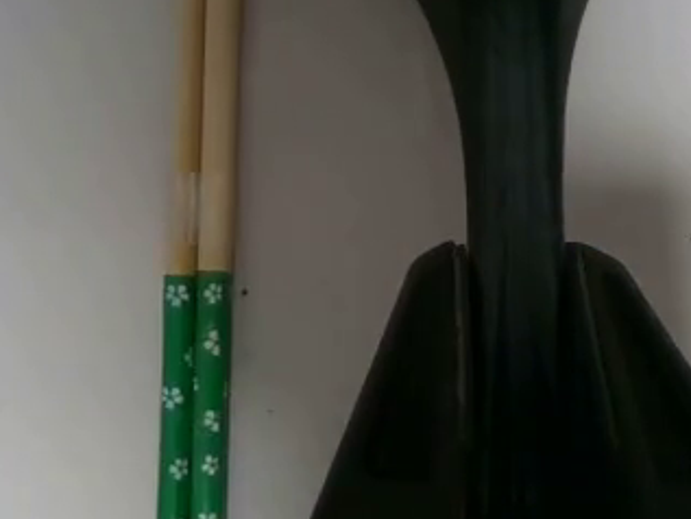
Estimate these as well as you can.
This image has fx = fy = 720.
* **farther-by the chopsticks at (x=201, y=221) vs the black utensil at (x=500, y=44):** 6cm
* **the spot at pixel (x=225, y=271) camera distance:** 17cm
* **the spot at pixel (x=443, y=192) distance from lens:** 17cm
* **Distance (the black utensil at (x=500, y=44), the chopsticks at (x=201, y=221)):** 9cm
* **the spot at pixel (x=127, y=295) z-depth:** 18cm
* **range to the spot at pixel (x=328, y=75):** 18cm
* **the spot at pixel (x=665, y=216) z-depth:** 15cm
